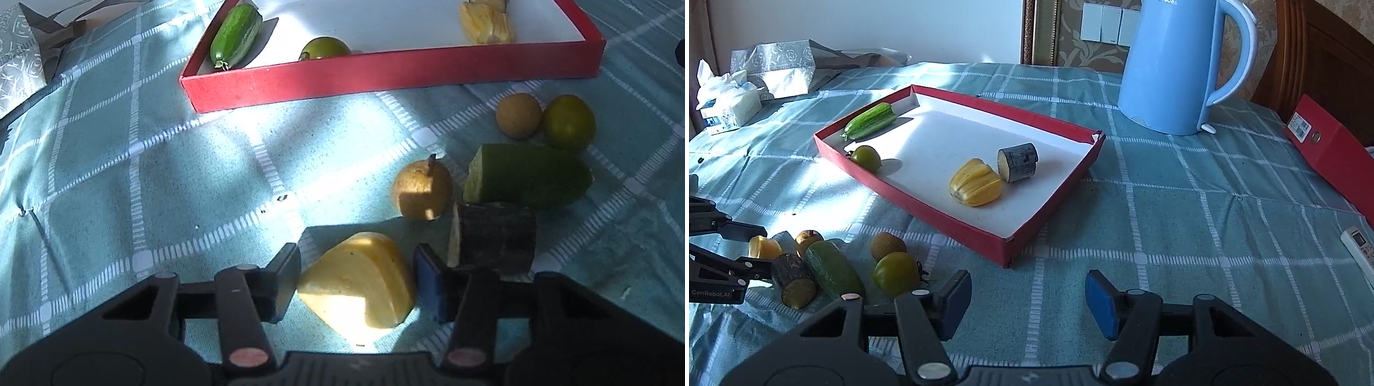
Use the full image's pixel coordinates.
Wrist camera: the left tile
Input: What's the grasp width for the brown pear located at column 423, row 187?
Output: 3.1 centimetres
Input: Range to the red tray located at column 396, row 75?
Output: 24.0 centimetres
Input: How far apart are the small cucumber located at column 235, row 35 and the dark stub located at column 493, row 240 in real space, point to point?
Output: 24.8 centimetres
Input: Which sits closer to the camera, the brown round fruit located at column 519, row 116 or the yellow wedge located at column 363, row 285, in this frame?
Output: the yellow wedge
Input: Quick check: how far is the brown pear located at column 423, row 187 from the brown round fruit located at column 519, row 116?
Output: 8.0 centimetres
Input: Who is nearer to the camera, the brown pear located at column 423, row 187 or the small cucumber located at column 235, row 35?
Output: the brown pear
